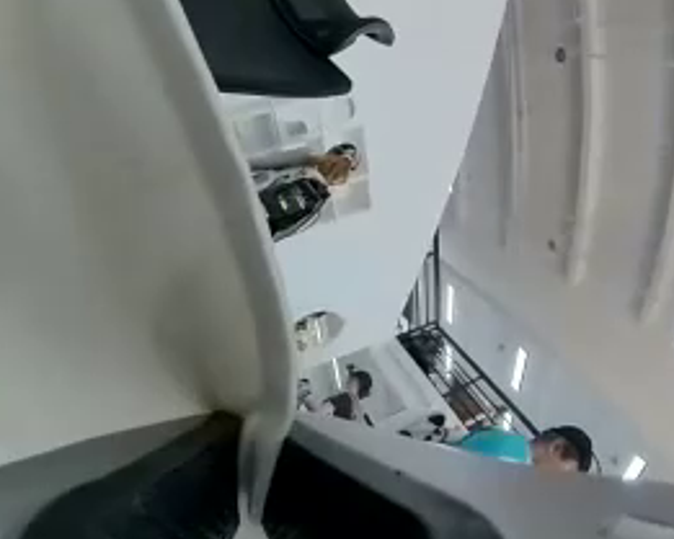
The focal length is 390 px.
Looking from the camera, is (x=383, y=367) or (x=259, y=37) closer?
(x=259, y=37)

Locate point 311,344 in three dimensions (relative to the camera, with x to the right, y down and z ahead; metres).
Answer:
(-0.231, 0.710, 3.703)

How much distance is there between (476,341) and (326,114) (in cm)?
535.7

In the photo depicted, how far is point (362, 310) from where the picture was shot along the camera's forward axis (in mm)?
3792

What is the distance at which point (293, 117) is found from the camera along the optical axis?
2.502 metres

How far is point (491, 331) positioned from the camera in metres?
6.674

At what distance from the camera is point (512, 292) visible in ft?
21.145

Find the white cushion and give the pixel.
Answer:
(6,88)

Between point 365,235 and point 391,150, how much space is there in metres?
0.718

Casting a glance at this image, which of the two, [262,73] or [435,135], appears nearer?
[262,73]

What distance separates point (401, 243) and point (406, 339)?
302.7 cm

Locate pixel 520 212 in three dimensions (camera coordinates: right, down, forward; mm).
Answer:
(3120, -903, 6555)

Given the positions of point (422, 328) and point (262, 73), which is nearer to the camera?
point (262, 73)

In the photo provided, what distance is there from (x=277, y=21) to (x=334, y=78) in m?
0.199

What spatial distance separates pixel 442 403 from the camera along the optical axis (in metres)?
5.146

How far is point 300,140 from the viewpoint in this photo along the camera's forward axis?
2595 millimetres

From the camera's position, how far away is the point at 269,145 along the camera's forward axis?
8.289ft

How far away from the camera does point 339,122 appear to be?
266.9 cm
